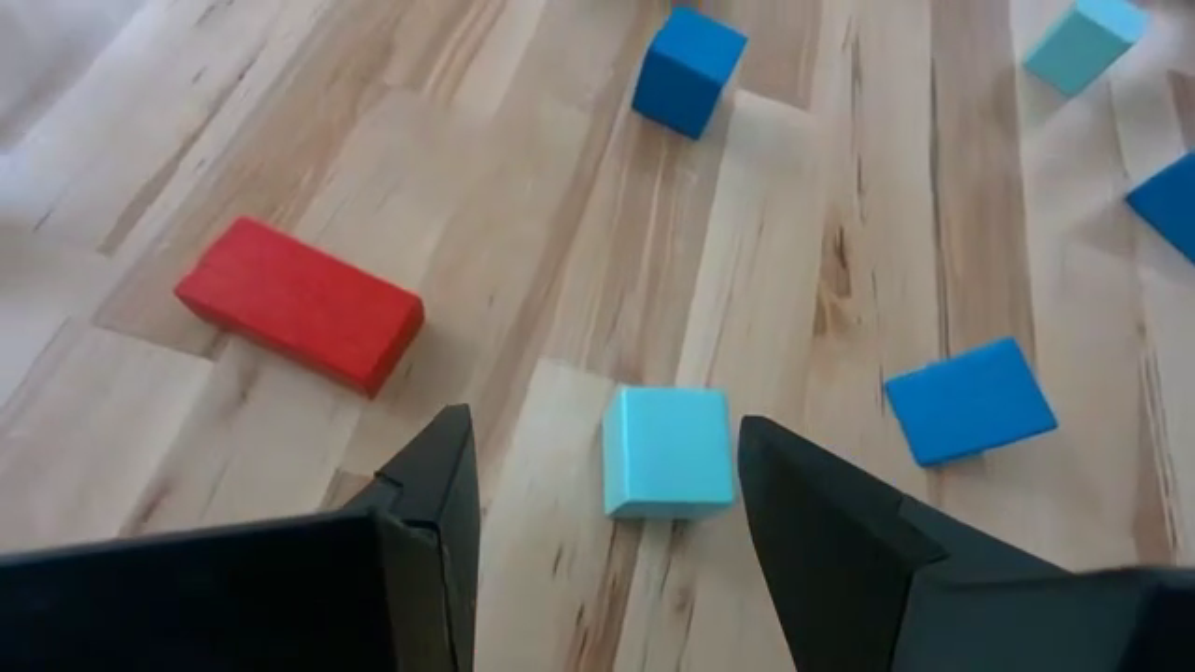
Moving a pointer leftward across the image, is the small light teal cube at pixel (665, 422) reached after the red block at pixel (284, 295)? no
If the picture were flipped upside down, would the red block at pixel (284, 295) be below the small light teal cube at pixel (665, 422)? yes
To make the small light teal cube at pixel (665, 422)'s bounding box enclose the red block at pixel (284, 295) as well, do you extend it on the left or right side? left
